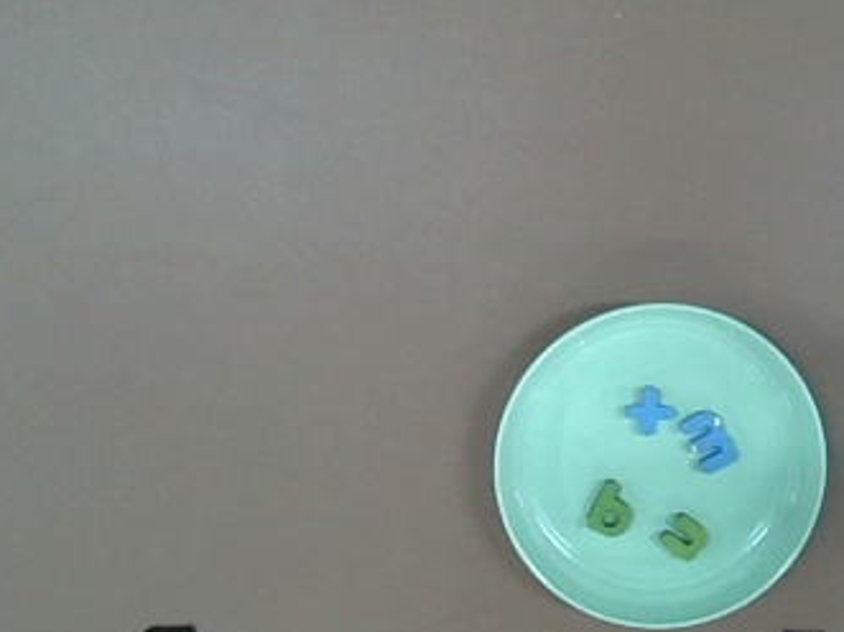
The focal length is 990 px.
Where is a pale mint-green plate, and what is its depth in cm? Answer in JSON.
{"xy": [569, 442], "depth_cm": 61.4}
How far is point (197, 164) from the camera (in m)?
0.597
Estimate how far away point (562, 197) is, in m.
0.606
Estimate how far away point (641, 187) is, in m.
0.607
